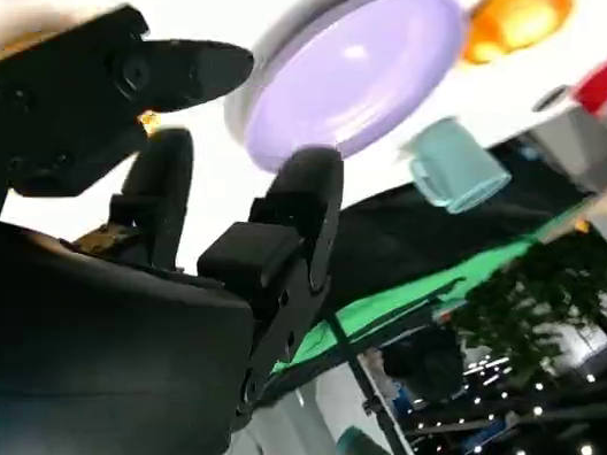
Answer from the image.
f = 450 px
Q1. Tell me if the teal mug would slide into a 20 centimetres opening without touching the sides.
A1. yep

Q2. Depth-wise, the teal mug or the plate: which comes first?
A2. the plate

